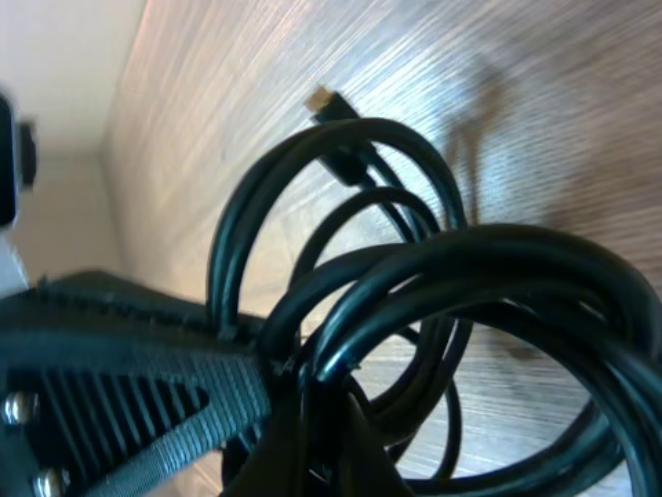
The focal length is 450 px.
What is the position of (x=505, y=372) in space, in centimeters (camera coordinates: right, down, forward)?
(7.4, 5.3, 19.2)

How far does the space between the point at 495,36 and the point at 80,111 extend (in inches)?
27.09

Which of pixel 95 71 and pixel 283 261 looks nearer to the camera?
pixel 283 261

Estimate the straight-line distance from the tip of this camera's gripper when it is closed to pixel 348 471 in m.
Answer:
0.034

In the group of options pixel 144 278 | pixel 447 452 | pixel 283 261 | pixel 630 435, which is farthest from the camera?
pixel 144 278

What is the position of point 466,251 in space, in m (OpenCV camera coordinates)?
(0.029, 0.001, 0.095)

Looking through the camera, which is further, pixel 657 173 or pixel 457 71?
pixel 457 71

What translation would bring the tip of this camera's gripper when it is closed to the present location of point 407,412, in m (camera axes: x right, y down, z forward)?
(0.023, 0.011, 0.029)

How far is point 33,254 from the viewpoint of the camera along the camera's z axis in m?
0.749

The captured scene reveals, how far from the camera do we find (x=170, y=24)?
17.02 inches

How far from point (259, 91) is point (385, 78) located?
0.423 feet

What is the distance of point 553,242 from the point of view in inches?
3.80

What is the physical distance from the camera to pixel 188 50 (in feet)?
1.341

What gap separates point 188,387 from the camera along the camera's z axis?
3.88 inches

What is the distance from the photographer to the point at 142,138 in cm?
57.6

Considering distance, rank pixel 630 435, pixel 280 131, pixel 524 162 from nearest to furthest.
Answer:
pixel 630 435 → pixel 524 162 → pixel 280 131

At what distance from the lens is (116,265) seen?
32.05 inches

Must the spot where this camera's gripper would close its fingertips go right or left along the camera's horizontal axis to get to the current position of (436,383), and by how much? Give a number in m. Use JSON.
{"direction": "right", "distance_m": 0.032}

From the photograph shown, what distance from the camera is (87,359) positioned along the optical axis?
97mm

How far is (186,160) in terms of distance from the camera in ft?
1.505

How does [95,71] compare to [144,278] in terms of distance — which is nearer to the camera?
[95,71]

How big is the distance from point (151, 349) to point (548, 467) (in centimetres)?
10.3

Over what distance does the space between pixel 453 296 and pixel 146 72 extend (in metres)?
0.534

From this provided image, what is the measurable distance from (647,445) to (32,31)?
2.040 ft

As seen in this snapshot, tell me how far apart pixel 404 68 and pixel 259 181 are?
0.130 metres

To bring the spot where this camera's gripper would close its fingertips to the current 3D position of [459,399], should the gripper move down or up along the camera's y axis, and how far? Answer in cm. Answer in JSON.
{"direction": "down", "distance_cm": 3.8}

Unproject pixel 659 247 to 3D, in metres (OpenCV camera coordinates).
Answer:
(0.102, 0.000, 0.139)
